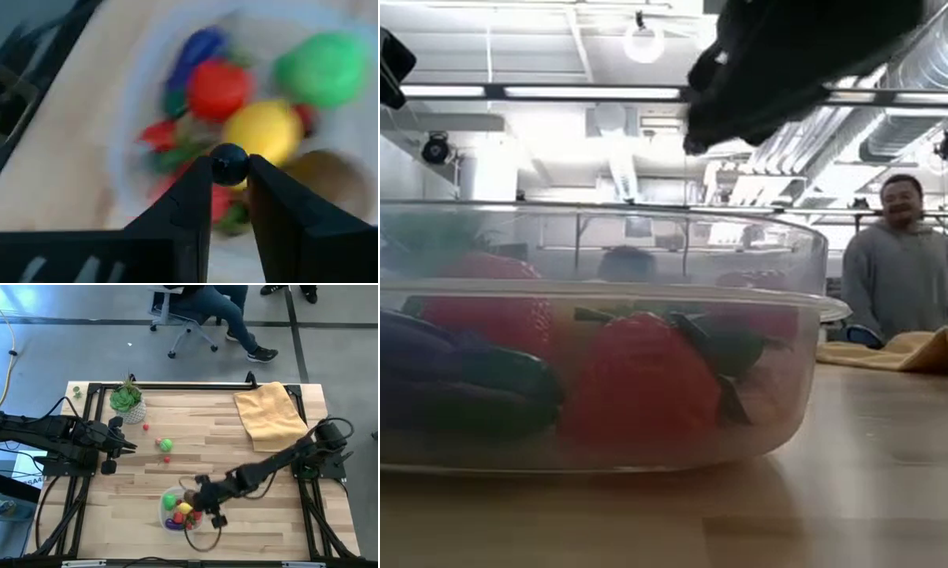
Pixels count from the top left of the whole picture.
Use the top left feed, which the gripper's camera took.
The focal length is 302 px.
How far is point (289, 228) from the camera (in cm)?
6.4
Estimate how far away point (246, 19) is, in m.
0.258
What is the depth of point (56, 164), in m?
0.221
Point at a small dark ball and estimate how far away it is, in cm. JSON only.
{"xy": [228, 164], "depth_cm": 10.4}
